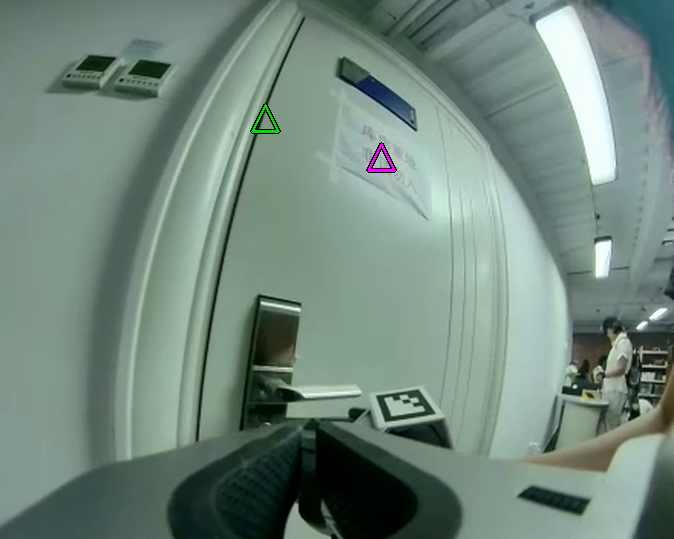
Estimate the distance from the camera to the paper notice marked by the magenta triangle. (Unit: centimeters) 53.6 centimeters, roughly.
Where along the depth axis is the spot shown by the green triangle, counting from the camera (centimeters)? It's roughly 38.9 centimeters from the lens.
